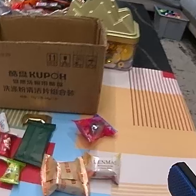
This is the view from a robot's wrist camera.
| farther from camera (the pink packet at x=94, y=127 vs the lime candy at x=11, y=171) | The pink packet |
| which farther the dark green bar at x=36, y=141 or the gold tin at x=117, y=32 | The gold tin |
| the white pack at x=106, y=167 range from camera | 12 inches |
